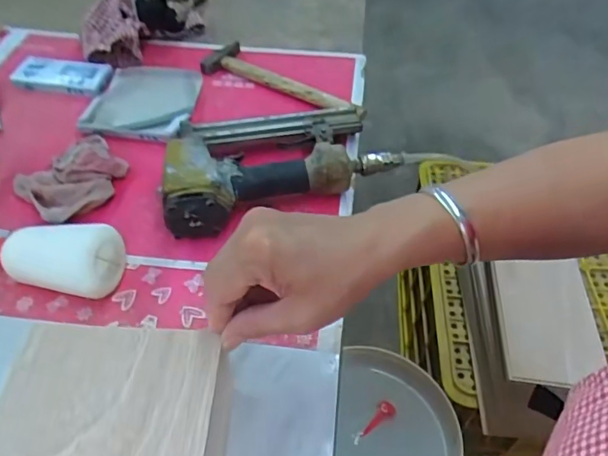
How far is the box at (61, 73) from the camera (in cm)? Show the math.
Endpoints: (13, 72), (109, 82)
Physical size ≈ 13.2 cm
Size in pixels = √((109 - 13)² + (82 - 72)²) = 97 px
Focal length ≈ 510 px
Depth = focal length · physical size / size in pixels = 510 · 13.2 / 97 = 69.4 cm
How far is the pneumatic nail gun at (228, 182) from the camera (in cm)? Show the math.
Endpoints: (162, 186), (398, 157)
Physical size ≈ 26.2 cm
Size in pixels = √((398 - 162)² + (186 - 157)²) = 238 px
Depth = focal length · physical size / size in pixels = 510 · 26.2 / 238 = 56.1 cm
